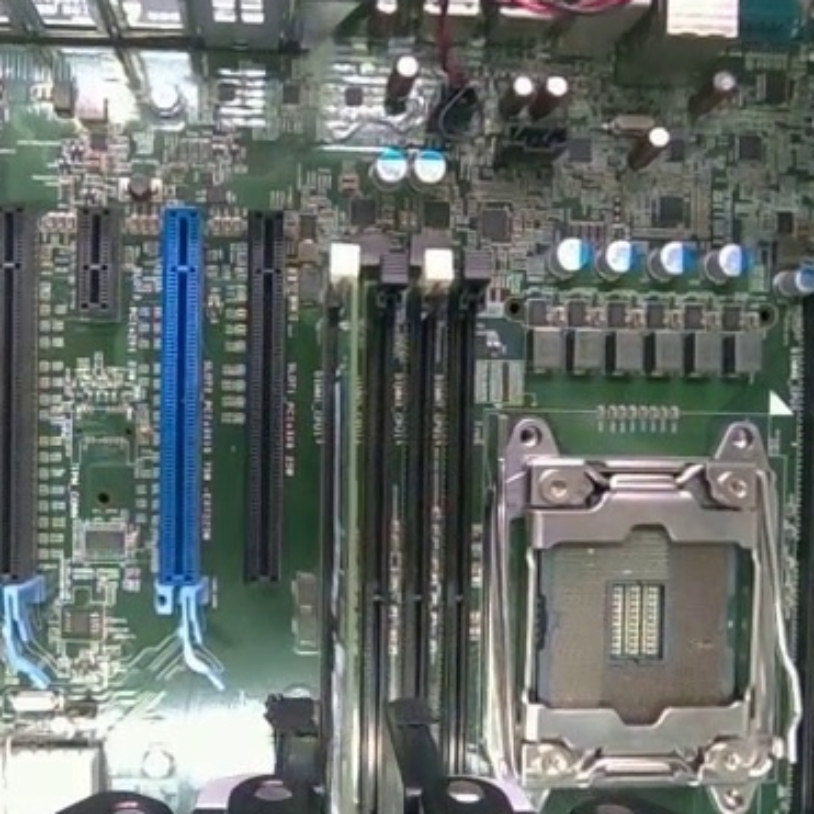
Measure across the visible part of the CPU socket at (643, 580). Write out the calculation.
Real size ≈ 8.4 cm
Opposite edges: (643, 457), (643, 784)
Size in the image = 784 - 457 = 327 px
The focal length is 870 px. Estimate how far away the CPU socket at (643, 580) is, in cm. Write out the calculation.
Distance from the camera = focal length × real size / size in the image = 870 × 8.4 / 327 = 22.3 cm
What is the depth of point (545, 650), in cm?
21.9
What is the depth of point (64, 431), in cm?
21.4
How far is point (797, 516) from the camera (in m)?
0.226
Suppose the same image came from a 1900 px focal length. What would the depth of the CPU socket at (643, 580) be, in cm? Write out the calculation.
Distance from the camera = focal length × real size / size in the image = 1900 × 8.4 / 327 = 48.8 cm
